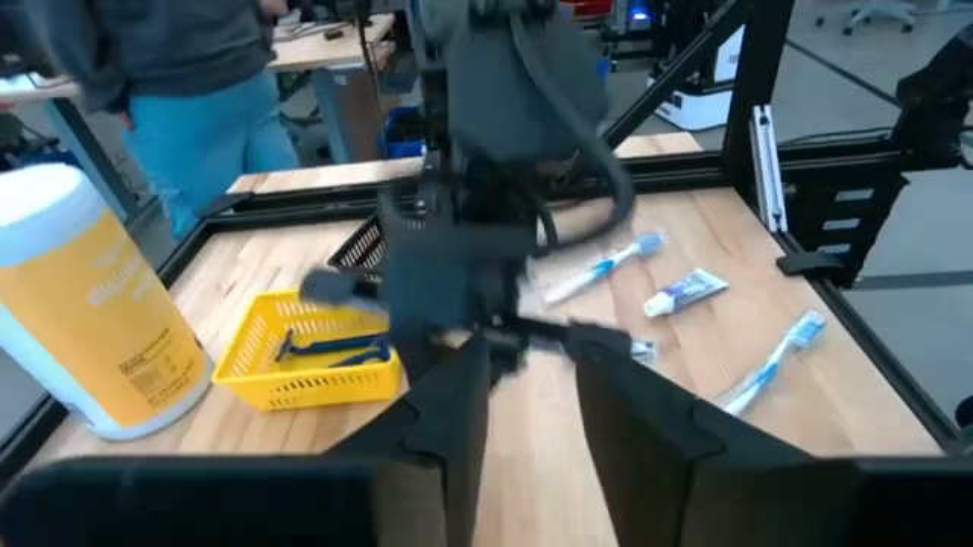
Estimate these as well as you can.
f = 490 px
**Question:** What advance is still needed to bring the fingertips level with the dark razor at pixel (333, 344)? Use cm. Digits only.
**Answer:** 33

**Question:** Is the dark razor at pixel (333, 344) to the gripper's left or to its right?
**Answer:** left

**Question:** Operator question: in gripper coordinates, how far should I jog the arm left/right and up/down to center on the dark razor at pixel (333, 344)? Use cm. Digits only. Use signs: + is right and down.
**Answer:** (-16, 17)

